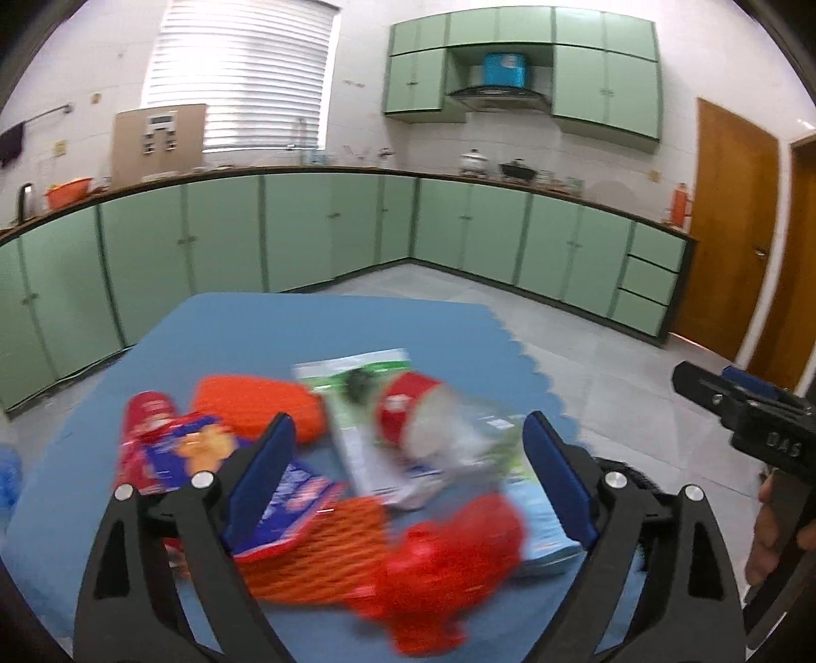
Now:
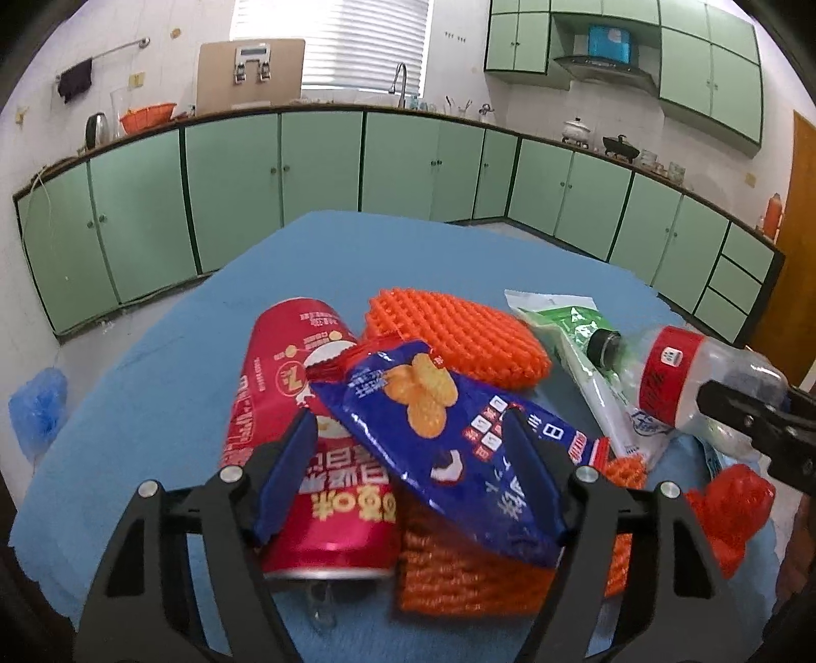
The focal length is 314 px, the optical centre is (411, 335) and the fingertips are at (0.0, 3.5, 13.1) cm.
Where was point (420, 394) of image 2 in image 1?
[201, 452]
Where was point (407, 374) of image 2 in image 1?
[197, 439]
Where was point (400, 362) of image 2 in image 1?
[192, 431]
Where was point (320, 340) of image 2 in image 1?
[151, 420]
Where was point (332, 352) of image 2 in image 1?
[155, 427]
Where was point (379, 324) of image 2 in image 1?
[194, 403]
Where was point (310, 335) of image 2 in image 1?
[145, 417]
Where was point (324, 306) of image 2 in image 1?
[161, 395]
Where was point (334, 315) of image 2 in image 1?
[167, 401]
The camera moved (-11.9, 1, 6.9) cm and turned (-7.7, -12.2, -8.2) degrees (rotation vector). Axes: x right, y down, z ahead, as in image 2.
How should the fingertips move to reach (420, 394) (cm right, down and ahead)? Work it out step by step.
Same point in image 1: (201, 452)
Lens distortion: too large to triangulate
Depth by eye ≈ 13.7 cm
Right of the camera = (x - centre x) · depth / focal length = (420 - 411) · 13.7 / 314 = 0.4 cm
Down from the camera = (y - centre y) · depth / focal length = (394 - 335) · 13.7 / 314 = 2.6 cm
Offset = (right, down, depth) - fingertips = (0.4, 2.6, 13.7) - (0.0, 3.5, 13.1) = (0.4, -0.9, 0.6) cm
Between the fingers? maybe
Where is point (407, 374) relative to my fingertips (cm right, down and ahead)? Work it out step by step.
Same point in image 1: (197, 439)
Lens distortion: too large to triangulate
Depth by eye ≈ 14.2 cm
Right of the camera = (x - centre x) · depth / focal length = (407 - 411) · 14.2 / 314 = -0.2 cm
Down from the camera = (y - centre y) · depth / focal length = (374 - 335) · 14.2 / 314 = 1.8 cm
Offset = (right, down, depth) - fingertips = (-0.2, 1.8, 14.2) - (0.0, 3.5, 13.1) = (-0.2, -1.7, 1.1) cm
Between the fingers? no
